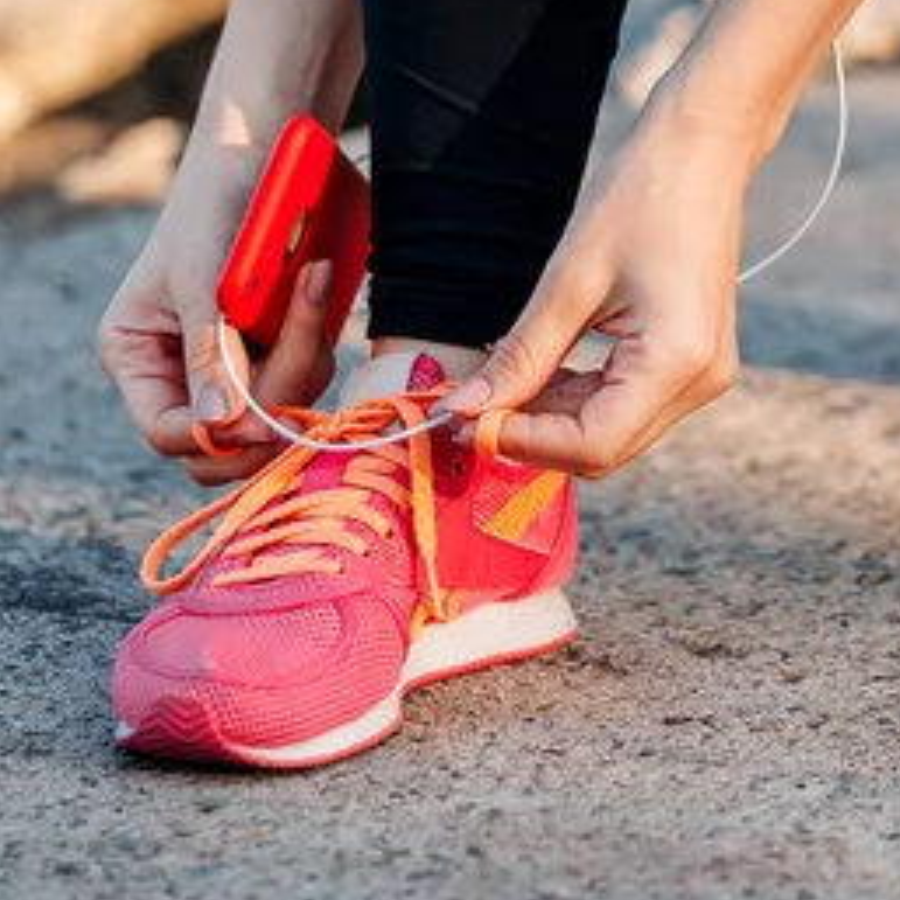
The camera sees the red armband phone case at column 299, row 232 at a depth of 1.56 metres.
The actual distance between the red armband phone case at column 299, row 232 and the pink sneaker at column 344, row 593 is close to 0.14 metres.
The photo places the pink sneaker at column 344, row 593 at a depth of 1.50 metres.
